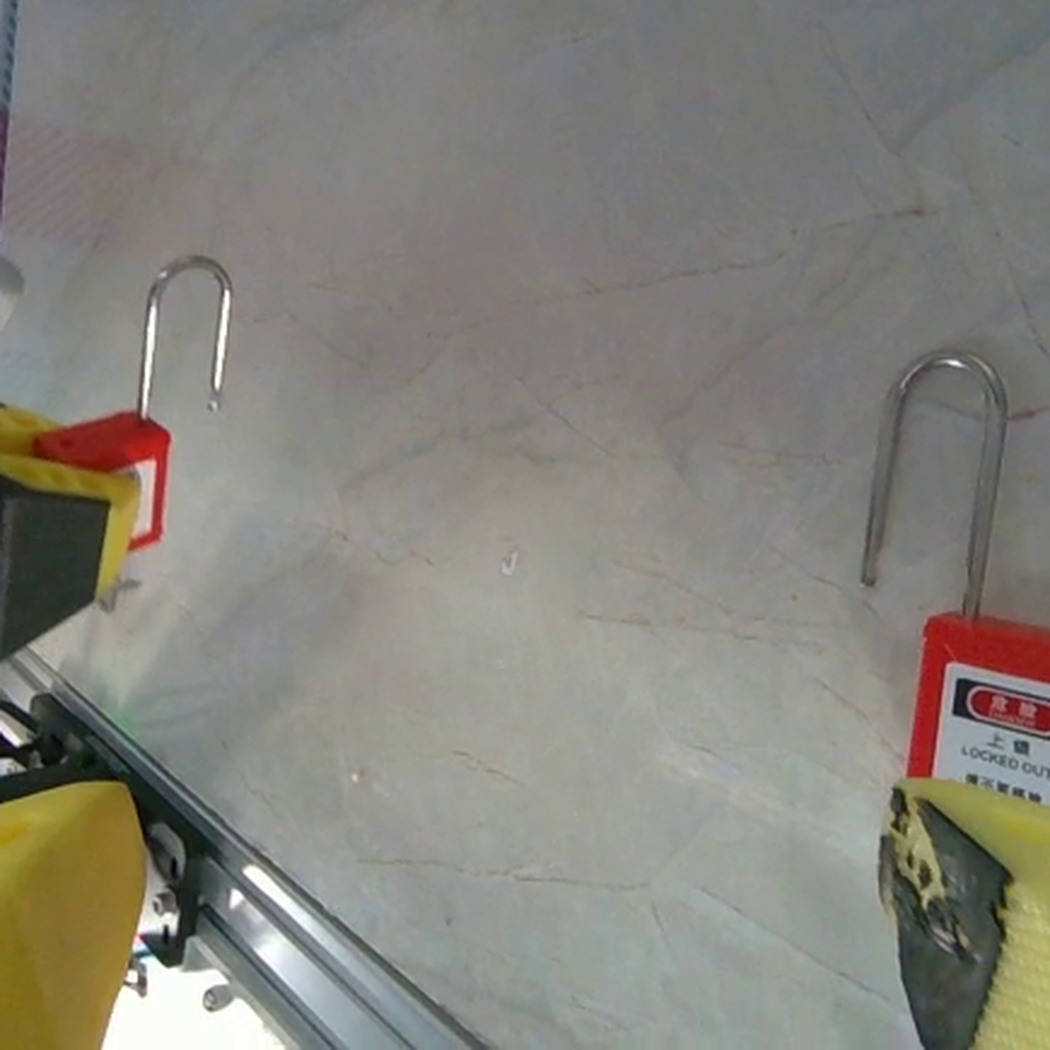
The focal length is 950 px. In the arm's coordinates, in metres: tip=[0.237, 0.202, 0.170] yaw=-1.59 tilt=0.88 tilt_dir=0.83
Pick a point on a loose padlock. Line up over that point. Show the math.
Loose padlock: at (1029, 715)
Where the gripper would land: (963, 676)
Gap right in the image: about 0.012 m
Gap up in the image: about -0.007 m
Image right, in the arm's axes = (cos(yaw), sin(yaw)) = (cos(-1.59), sin(-1.59)) = (-0.019, -1.000)
Image up, in the arm's axes = (-sin(yaw), cos(yaw)) = (1.000, -0.019)
Move = gap right * image right + gap up * image up = 0.012 * (-0.019, -1.000) + (-0.007) * (1.000, -0.019) = (-0.007, -0.012) m
Goal = tip + move = (0.237, 0.202) + (-0.007, -0.012) = (0.230, 0.190) m
Length of the move = sqrt((-0.007)^2 + (-0.012)^2) = 0.014 m
Lined up before the move (within 0.02 m)? 0.014 < 0.02, so yes
